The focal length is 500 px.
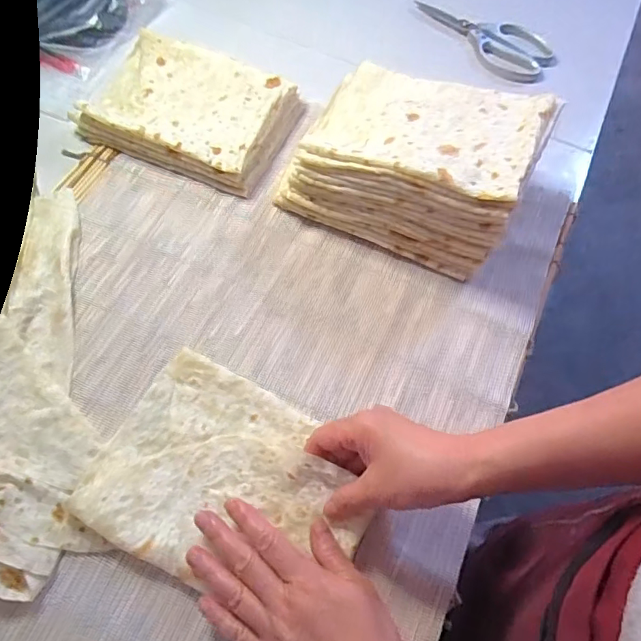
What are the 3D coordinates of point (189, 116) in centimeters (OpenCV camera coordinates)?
(-14.5, -22.5, 55.2)

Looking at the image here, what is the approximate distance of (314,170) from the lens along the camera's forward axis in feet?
1.615

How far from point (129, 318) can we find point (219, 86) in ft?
0.948

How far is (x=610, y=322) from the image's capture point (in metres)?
1.585

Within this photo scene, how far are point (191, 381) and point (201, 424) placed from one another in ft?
0.135

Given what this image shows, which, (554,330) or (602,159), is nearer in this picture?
(554,330)

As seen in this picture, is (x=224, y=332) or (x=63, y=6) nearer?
(x=224, y=332)

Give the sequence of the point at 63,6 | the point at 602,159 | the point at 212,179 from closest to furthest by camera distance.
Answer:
1. the point at 212,179
2. the point at 63,6
3. the point at 602,159

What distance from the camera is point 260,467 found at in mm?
428

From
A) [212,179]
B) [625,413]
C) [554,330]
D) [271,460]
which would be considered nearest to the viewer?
[625,413]

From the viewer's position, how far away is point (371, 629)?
334 mm

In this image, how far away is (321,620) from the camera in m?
0.338

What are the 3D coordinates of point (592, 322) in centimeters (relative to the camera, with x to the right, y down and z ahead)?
(85.9, 0.8, 157.9)

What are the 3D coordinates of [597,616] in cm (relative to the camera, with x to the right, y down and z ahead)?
(16.1, 17.1, 28.9)

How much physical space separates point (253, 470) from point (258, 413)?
5.0cm

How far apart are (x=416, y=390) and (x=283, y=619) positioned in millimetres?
225

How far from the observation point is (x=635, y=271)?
1.651 meters

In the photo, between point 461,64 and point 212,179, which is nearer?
point 212,179

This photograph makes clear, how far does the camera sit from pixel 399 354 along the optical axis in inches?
19.39

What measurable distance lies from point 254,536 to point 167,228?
32.3cm

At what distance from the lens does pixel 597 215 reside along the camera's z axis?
65.91 inches

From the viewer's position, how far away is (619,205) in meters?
1.695

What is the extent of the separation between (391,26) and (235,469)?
2.025ft
